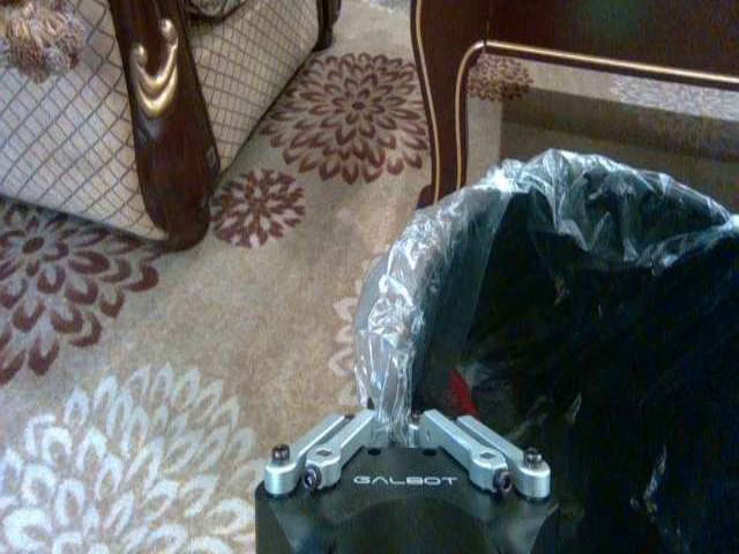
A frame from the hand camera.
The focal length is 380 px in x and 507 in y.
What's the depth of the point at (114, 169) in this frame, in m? The point at (114, 169) sits about 0.607m away.
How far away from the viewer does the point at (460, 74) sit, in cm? Somewhere near 59.8cm.
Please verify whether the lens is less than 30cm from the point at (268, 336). no
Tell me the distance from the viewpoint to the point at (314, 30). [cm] Somewhere near 115.8cm.
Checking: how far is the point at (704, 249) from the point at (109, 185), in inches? ~30.1in
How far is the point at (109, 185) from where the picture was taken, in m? It's roughly 0.623m from the lens.
